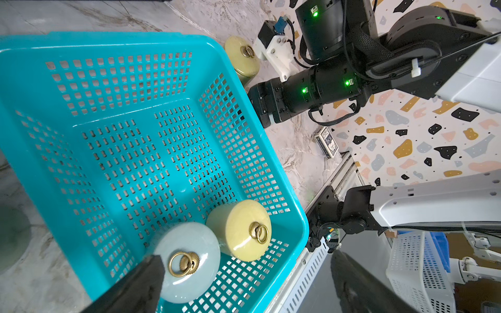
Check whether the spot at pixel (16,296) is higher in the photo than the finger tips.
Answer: No.
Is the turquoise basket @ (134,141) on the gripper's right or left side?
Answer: Left, as far as I can tell.
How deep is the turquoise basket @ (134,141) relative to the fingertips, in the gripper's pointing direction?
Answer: About 19.4cm.
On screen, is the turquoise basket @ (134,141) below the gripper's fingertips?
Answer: No.
